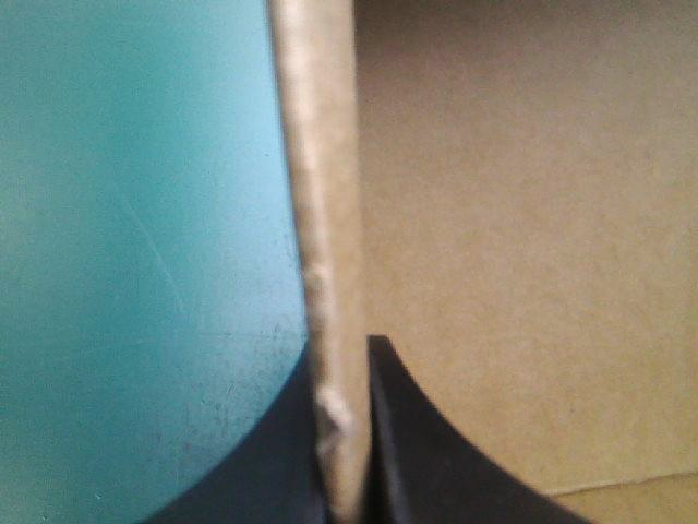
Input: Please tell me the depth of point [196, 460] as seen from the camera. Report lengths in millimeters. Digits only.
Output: 333
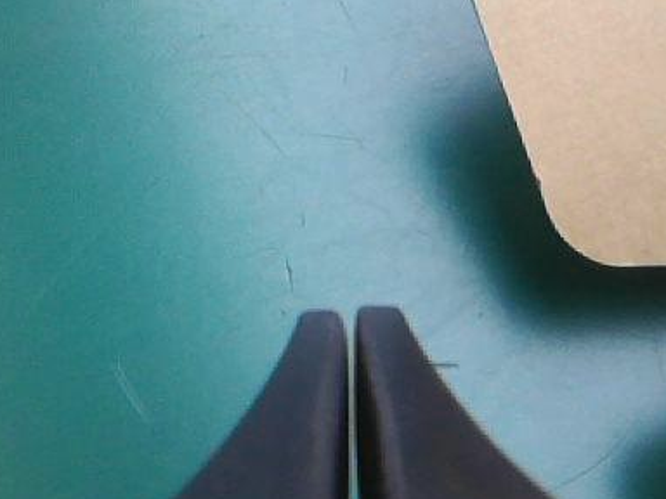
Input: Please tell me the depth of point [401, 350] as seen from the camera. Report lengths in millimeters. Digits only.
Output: 103
